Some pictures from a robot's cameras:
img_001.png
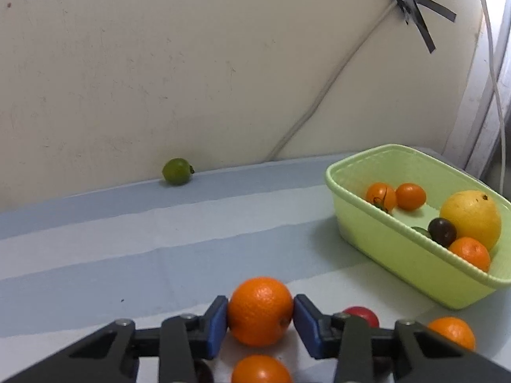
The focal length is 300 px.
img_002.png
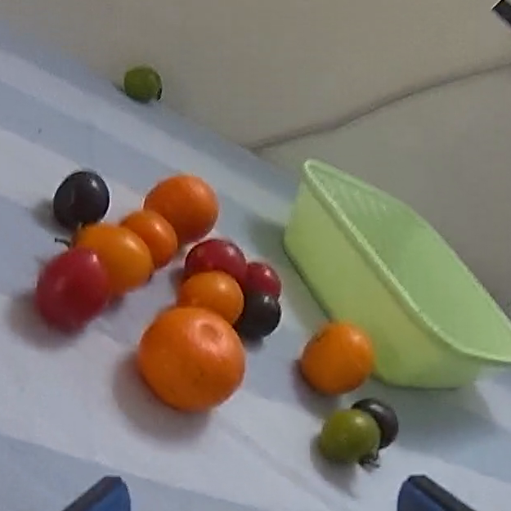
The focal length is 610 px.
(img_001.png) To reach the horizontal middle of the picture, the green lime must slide right.
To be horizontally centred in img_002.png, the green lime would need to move left.
